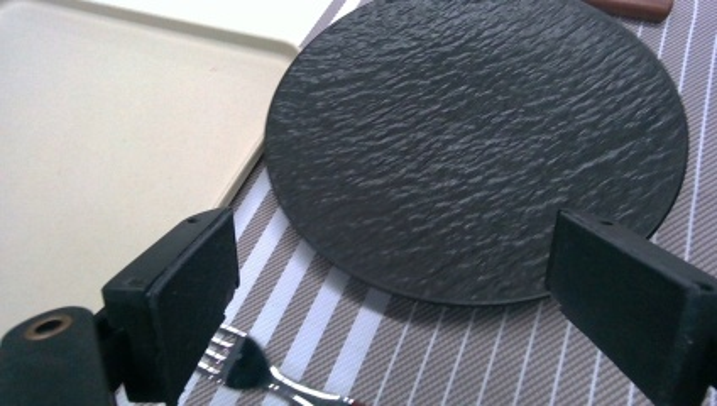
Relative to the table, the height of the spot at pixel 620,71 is 0.019 metres.
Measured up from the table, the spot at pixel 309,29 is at 0.000 metres.
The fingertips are 0.074 metres off the table.
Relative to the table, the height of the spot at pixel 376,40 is 0.017 metres.
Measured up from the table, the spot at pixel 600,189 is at 0.016 metres.
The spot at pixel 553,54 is 0.015 metres above the table.
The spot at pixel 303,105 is 0.019 metres above the table.
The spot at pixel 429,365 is 0.000 metres above the table.
